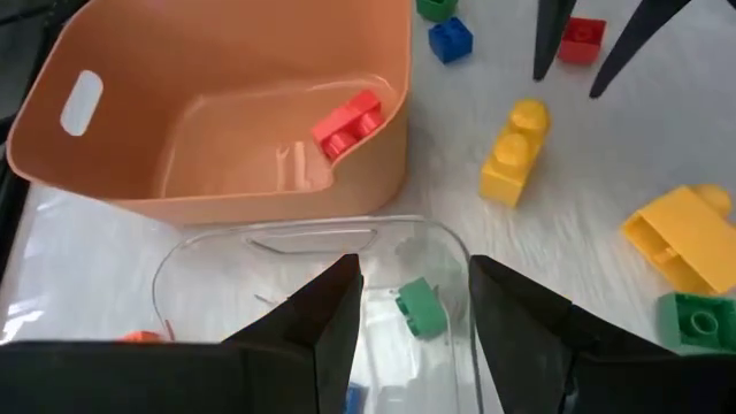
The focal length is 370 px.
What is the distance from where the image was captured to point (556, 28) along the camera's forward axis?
0.219 metres

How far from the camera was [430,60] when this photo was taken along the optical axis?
36.7 centimetres

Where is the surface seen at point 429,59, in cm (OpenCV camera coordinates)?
(5.8, -15.0, 36.8)

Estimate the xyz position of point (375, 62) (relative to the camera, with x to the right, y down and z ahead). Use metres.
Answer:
(0.004, -0.137, 0.342)

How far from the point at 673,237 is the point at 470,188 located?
135mm

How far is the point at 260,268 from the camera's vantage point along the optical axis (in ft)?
1.015

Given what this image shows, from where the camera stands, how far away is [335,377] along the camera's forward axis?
74 mm

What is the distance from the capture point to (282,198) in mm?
255

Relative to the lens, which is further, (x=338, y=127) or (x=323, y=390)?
(x=338, y=127)

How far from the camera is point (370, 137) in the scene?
19.9 centimetres

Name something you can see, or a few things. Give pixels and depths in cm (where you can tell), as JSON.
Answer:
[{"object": "clear tray", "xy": [311, 248]}, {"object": "small green block", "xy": [421, 309], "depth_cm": 24.3}]

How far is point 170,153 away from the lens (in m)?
0.373

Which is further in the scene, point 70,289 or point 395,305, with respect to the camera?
point 70,289

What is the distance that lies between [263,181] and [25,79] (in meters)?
0.373

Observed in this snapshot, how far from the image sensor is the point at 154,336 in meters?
0.294

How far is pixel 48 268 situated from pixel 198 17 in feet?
0.899

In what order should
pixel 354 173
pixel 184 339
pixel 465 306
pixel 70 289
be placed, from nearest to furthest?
pixel 354 173 < pixel 465 306 < pixel 184 339 < pixel 70 289

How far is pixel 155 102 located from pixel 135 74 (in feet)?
0.103
